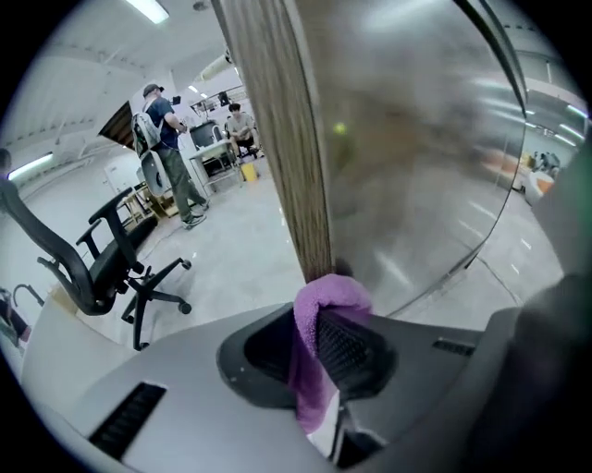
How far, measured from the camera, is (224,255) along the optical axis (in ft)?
2.828

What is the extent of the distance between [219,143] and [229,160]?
376mm

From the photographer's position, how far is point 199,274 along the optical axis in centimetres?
75.9

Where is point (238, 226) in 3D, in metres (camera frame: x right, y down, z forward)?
(-0.509, -0.074, 1.128)

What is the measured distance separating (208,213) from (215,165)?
1.243 metres

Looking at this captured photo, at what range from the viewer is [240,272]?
2.368 ft

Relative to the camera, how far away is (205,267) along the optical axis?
2.631 feet

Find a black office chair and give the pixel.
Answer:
(97, 269)

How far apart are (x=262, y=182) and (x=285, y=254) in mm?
1671

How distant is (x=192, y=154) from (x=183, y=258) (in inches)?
72.70

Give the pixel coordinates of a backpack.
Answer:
(145, 132)

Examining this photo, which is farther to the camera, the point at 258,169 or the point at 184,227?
the point at 258,169

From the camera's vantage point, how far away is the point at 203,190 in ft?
6.880

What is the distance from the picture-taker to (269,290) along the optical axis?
600 mm

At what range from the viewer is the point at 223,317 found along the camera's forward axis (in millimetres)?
525

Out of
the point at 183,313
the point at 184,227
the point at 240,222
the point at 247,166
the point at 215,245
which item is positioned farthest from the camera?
the point at 247,166

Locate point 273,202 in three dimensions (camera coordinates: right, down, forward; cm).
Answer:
(-24.7, -32.6, 135.5)

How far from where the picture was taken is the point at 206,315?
0.539 m

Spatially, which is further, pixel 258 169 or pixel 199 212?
pixel 258 169
